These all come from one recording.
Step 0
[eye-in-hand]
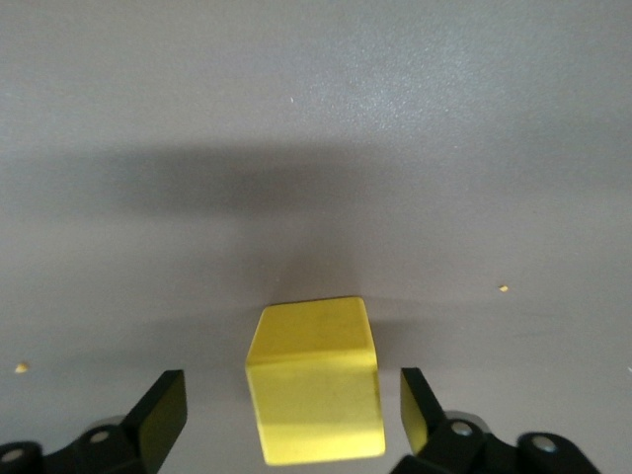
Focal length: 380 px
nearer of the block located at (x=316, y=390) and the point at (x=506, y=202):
the block located at (x=316, y=390)
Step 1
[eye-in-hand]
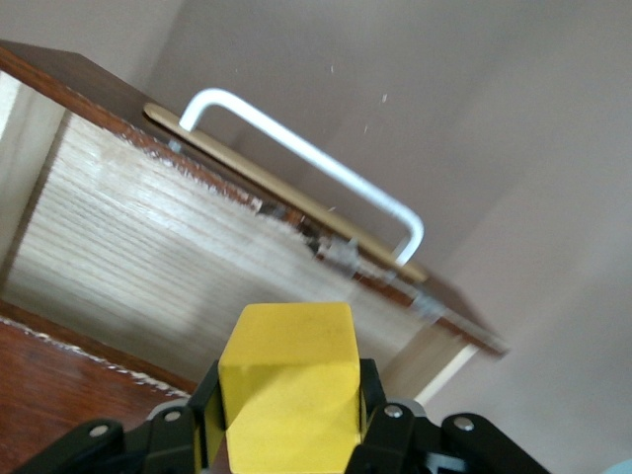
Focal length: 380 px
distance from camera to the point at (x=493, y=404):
21 inches
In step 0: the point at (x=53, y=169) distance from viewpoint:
7 inches
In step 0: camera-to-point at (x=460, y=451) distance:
4 inches
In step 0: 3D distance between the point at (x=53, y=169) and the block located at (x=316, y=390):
6 inches
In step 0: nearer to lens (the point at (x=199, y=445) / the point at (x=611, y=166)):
the point at (x=611, y=166)
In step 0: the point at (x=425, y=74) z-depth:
6 inches
